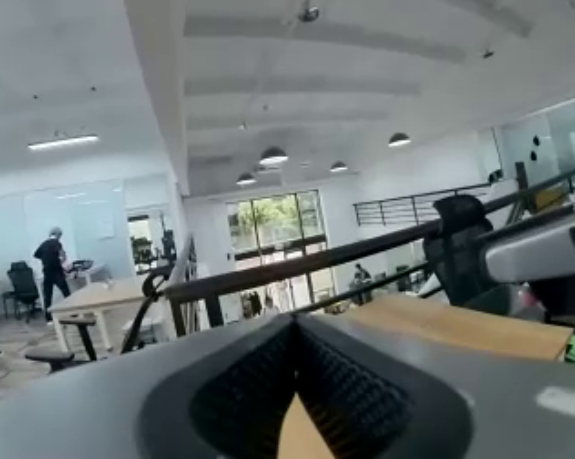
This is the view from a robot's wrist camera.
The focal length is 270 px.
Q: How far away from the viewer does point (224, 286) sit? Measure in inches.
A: Close to 45.0 inches.
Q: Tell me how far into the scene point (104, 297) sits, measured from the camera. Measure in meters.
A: About 2.081 meters.
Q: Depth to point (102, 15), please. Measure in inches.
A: Maybe 88.6 inches.
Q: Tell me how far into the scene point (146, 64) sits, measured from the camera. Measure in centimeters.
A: Estimated at 128.5 centimeters.
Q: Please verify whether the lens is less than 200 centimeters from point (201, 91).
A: no
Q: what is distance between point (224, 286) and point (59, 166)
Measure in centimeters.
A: Best guess: 557.5 centimeters.
